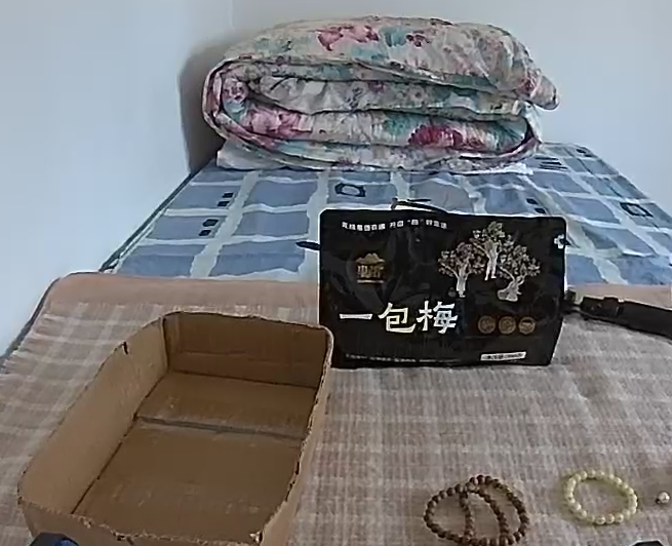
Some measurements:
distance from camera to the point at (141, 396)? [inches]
I'd estimate 20.8 inches.

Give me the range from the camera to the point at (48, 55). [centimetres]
Its depth is about 69.7 centimetres.

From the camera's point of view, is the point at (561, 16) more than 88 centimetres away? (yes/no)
Yes.

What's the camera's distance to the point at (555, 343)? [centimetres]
It's 59.8 centimetres away.

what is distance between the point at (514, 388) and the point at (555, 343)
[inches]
It comes to 2.8 inches.

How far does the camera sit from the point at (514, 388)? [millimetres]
Around 565 millimetres.

